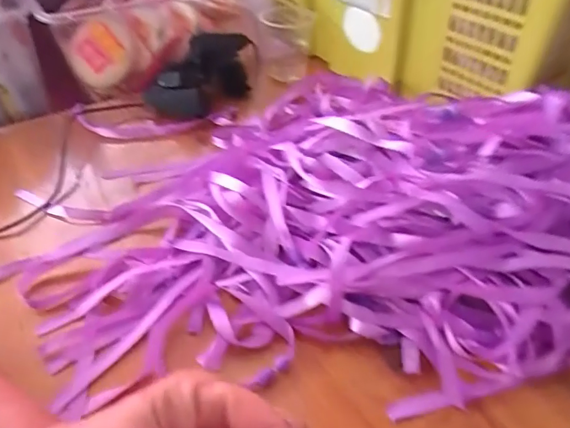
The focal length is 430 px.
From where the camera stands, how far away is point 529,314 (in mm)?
243

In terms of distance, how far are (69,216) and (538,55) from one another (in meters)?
0.427

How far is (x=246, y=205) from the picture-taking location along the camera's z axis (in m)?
0.335

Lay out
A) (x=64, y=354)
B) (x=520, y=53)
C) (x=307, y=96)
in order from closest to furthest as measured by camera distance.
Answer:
(x=64, y=354) < (x=520, y=53) < (x=307, y=96)

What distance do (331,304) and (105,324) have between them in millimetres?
158

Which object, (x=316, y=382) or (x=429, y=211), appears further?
(x=429, y=211)

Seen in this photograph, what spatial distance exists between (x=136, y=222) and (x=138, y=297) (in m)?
0.088

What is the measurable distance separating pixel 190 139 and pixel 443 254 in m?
0.318

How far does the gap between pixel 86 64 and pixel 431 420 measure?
0.547 metres

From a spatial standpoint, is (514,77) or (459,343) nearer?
(459,343)

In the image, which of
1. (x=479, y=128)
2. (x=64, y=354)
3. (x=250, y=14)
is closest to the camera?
(x=64, y=354)

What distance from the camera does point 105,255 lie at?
347 mm

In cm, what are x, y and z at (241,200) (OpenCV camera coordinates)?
(-3.3, -0.9, 33.4)

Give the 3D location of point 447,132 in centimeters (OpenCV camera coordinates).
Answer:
(12.3, -6.0, 33.4)

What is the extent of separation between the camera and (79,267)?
0.344 metres

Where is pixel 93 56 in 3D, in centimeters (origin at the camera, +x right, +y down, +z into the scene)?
(-23.6, -19.1, 56.5)

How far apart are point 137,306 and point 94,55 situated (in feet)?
1.270

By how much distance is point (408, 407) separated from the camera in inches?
9.72

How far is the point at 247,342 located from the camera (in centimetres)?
27.8

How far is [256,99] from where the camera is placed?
0.597m

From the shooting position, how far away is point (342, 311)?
28.5 centimetres

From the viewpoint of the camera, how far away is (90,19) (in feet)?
1.742

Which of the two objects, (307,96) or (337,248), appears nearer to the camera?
(337,248)
